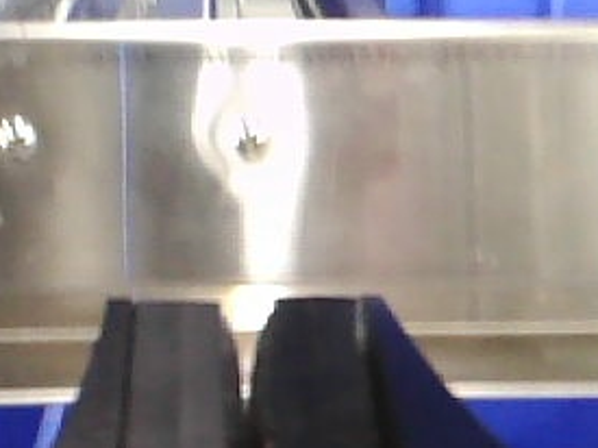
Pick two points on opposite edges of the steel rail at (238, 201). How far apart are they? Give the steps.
Actual span ≈ 7.2 cm
Endpoints: (236, 22), (240, 331)
Span in the image = √((240 - 236)² + (331 - 22)²) = 309 px
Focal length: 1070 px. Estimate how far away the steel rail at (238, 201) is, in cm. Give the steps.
Distance from the camera = focal length · actual span / span in the image = 1070 · 7.2 / 309 = 24.9 cm
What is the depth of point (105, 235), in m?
0.262
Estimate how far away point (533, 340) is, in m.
0.268
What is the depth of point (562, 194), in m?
0.265
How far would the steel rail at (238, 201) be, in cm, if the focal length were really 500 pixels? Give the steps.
Distance from the camera = focal length · actual span / span in the image = 500 · 7.2 / 309 = 11.7 cm
